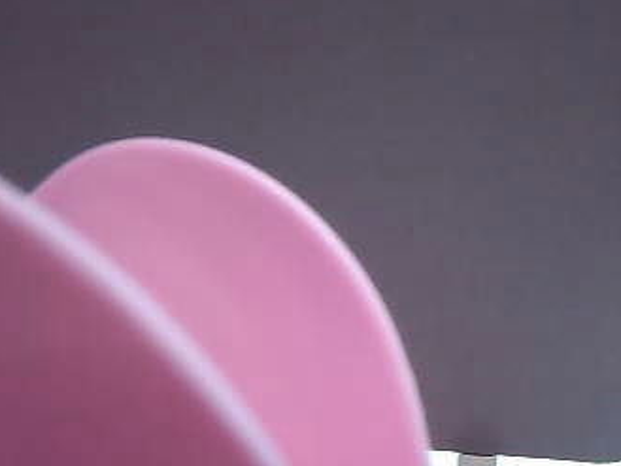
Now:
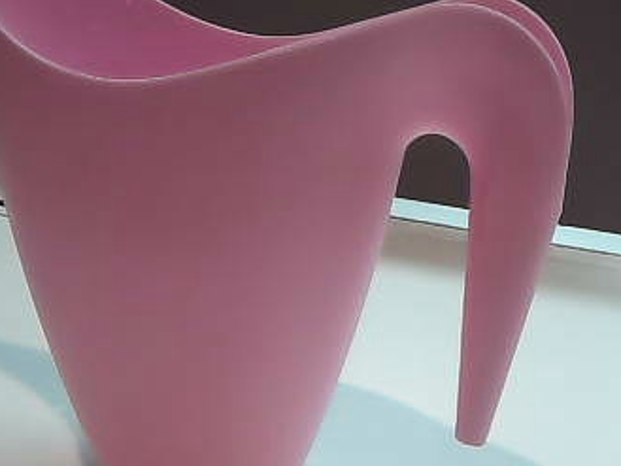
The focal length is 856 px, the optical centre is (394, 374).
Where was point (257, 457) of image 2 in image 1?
out of view
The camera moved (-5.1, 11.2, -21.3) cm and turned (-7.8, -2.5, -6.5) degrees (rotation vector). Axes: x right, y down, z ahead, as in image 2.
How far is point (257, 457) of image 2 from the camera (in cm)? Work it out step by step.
In image 1: out of view, so can't triangulate
Depth ≈ 34.5 cm
